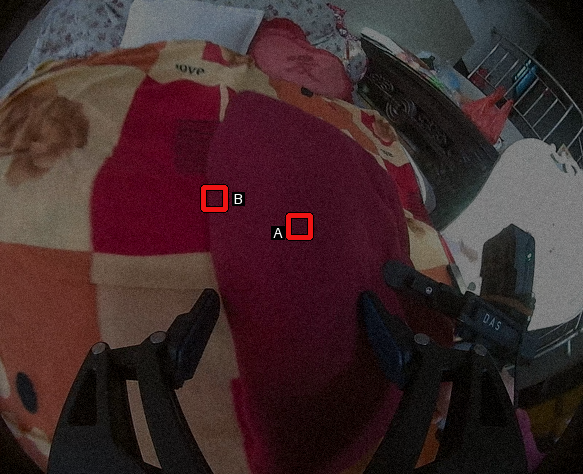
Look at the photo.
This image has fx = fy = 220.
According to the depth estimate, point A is 12.8 cm from the camera.
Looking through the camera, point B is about 13.5 cm away.
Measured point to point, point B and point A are 5.6 cm apart.
